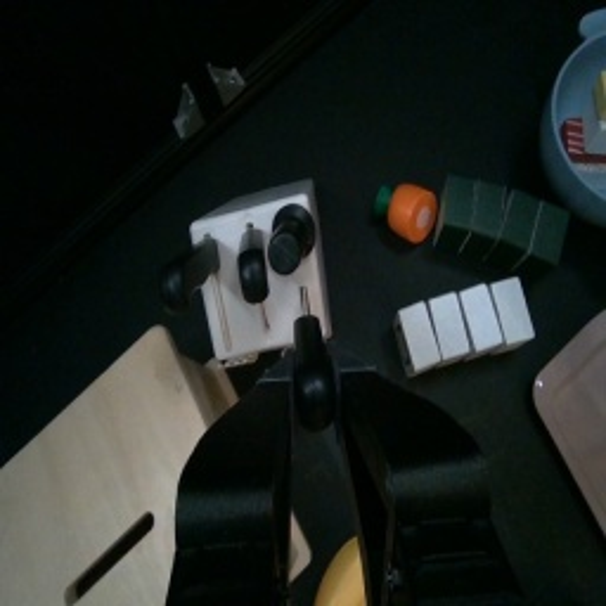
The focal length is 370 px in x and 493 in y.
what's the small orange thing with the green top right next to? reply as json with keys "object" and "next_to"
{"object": "orange thing with green top", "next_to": "row of dark green blocks"}

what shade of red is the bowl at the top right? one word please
blue

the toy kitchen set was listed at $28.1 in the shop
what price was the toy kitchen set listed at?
it was listed at $28.1.

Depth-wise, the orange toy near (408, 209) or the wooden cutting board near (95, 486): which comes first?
wooden cutting board

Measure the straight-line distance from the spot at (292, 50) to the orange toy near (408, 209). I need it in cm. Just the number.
19.4

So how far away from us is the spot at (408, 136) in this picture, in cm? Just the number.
38.2

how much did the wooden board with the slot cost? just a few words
can't tell from the photo

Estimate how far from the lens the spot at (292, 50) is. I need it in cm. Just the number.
40.6

